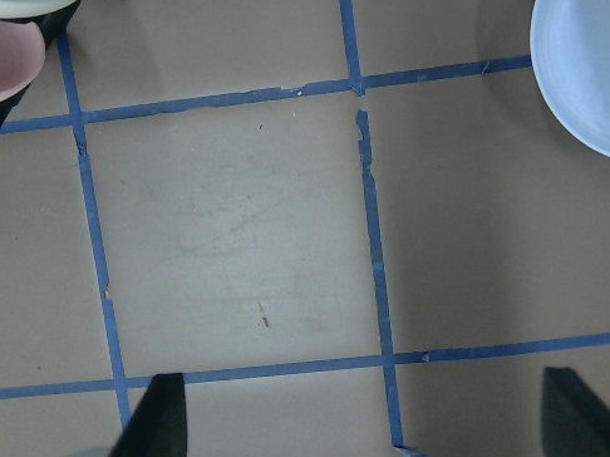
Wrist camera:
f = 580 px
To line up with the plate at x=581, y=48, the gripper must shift right.
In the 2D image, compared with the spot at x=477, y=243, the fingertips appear lower.
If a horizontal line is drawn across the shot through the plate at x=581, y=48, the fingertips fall below it.
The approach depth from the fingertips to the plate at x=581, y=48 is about 316 millimetres.
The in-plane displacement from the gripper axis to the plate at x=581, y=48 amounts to 197 millimetres right and 123 millimetres up.
